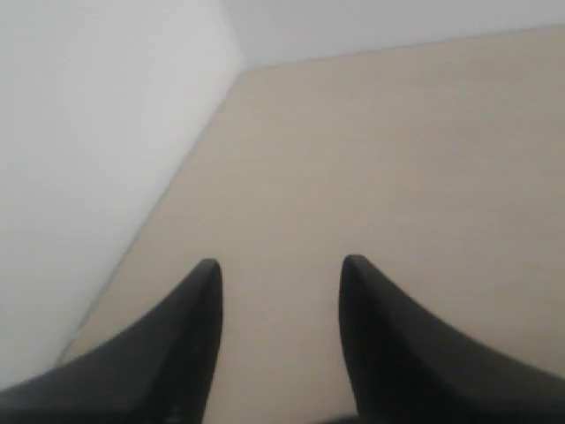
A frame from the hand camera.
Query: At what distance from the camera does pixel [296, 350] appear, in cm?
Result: 37.3
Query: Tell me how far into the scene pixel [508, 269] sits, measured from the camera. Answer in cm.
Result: 36.1
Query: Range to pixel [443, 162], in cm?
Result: 46.6
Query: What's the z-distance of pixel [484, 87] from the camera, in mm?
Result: 529
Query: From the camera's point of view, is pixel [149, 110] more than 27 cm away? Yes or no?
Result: Yes.
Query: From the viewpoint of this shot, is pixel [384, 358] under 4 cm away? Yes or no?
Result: No.
